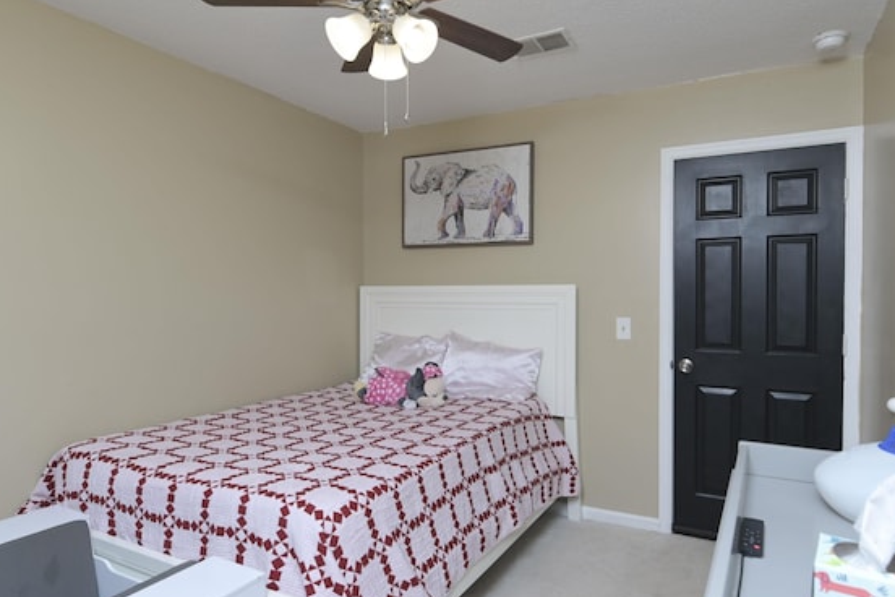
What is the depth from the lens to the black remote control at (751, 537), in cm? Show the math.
Edge pixels: (749, 517), (749, 558)
Actual size across the line of sight ≈ 8.1 cm
Apparent size = 558 - 517 = 41 px
Focal length ≈ 580 px
Depth = focal length × actual size / apparent size = 580 × 8.1 / 41 = 114.6 cm
